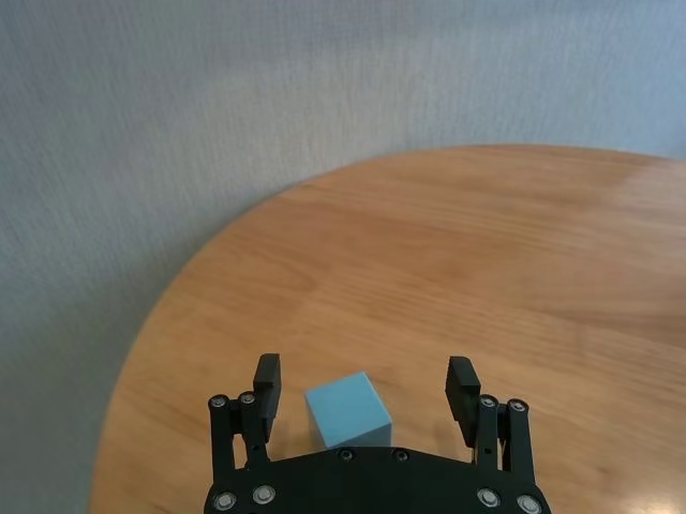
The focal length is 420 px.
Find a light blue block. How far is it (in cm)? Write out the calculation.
Position in the image: (348, 414)
Opposite edges: (316, 429), (383, 406)
Span in the image = sqrt((383 - 316)**2 + (429 - 406)**2) = 71 px
Real span ~ 3.1 cm
Distance from the camera = focal length * real span / span in the image = 420 * 3.1 / 71 = 18.3 cm
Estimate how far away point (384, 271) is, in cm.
30.9
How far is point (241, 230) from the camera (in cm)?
36.6
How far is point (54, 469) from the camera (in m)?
0.42
